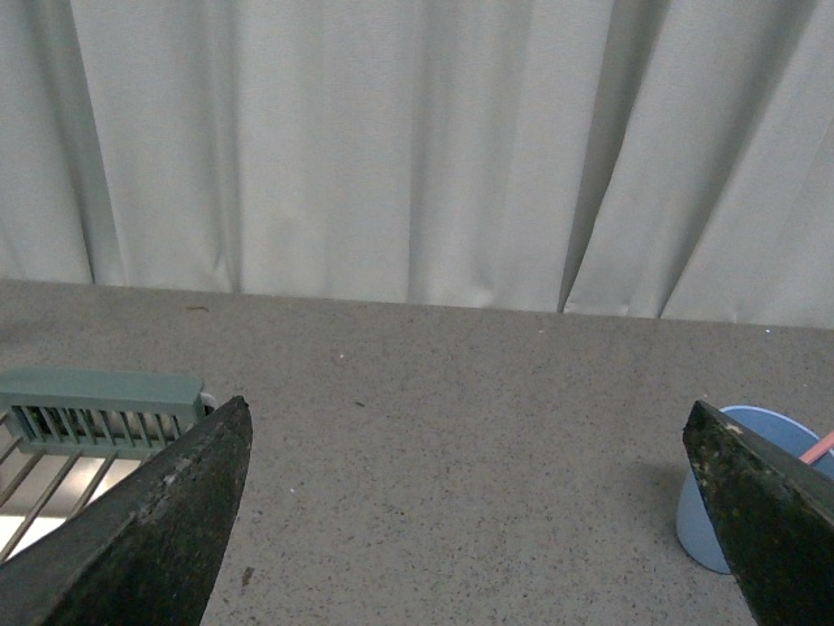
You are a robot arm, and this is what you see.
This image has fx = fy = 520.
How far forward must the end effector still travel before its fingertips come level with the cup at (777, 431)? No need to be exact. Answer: Roughly 0.19 m
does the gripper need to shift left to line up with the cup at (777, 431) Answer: No
